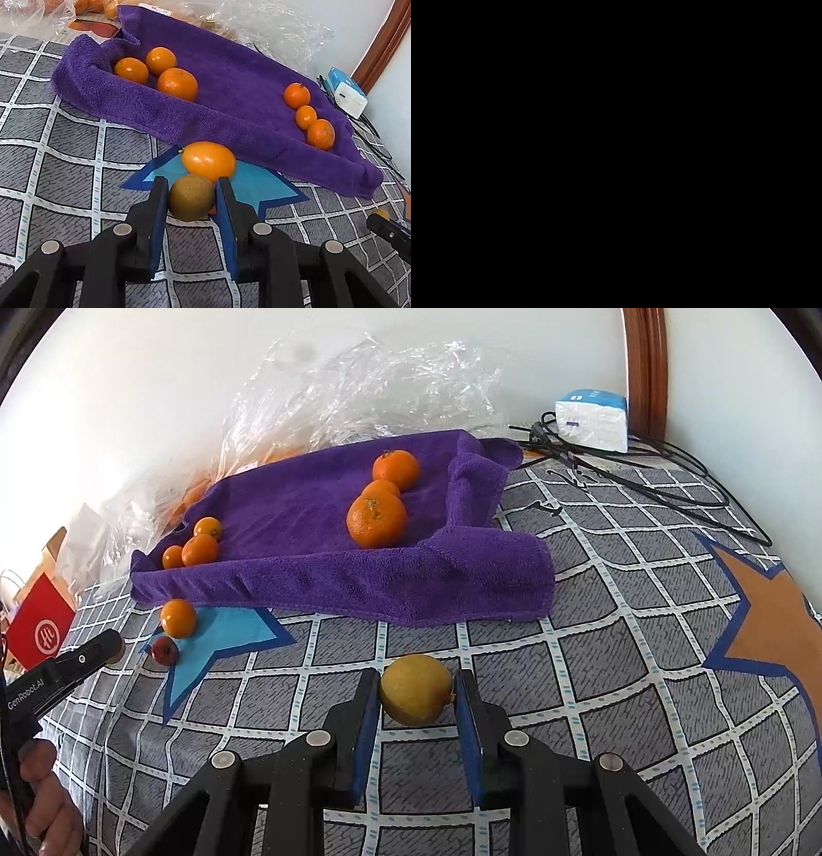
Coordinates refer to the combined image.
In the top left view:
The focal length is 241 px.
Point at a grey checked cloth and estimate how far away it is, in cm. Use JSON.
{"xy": [0, 164], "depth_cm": 11.6}
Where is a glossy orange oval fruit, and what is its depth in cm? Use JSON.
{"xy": [209, 161], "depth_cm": 16.9}
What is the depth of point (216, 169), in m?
0.168
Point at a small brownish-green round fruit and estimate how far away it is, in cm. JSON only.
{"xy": [191, 197], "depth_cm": 11.0}
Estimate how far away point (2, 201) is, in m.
0.102
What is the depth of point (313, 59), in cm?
56.5
